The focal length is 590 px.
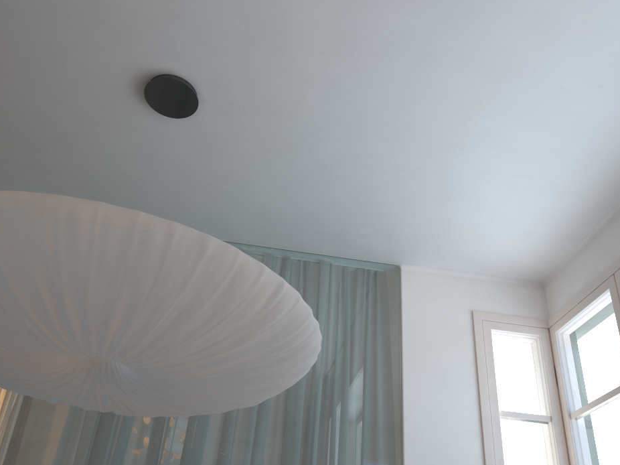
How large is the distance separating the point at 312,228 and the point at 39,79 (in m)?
1.60

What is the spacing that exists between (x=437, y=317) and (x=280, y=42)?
1.94 meters

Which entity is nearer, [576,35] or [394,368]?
[576,35]

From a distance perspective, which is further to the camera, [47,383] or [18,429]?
[18,429]

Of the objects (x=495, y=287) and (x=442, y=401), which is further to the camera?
(x=495, y=287)

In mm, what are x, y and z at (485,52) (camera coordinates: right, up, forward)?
(701, 715, 2402)

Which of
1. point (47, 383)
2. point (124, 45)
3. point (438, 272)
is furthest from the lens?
point (438, 272)

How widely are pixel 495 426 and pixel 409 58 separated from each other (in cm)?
205

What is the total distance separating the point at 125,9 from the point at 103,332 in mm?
1357

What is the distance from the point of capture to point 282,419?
3094 millimetres

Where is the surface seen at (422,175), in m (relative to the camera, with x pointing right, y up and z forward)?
(0.57, 0.29, 3.03)

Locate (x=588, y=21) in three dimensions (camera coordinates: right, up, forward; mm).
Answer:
(1039, 787, 2255)

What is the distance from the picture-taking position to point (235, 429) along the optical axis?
9.94ft

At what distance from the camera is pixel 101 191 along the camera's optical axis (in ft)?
10.9

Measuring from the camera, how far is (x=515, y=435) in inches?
1120

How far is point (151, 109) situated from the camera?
9.14ft

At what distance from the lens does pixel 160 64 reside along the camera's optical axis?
101 inches

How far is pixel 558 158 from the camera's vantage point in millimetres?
2863

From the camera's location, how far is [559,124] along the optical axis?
2683mm

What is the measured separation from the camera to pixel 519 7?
7.32ft

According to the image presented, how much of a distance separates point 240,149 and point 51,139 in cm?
95

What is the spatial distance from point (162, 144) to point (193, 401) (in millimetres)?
1407

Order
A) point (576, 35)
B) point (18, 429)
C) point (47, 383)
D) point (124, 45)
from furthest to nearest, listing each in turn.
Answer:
point (18, 429), point (124, 45), point (576, 35), point (47, 383)
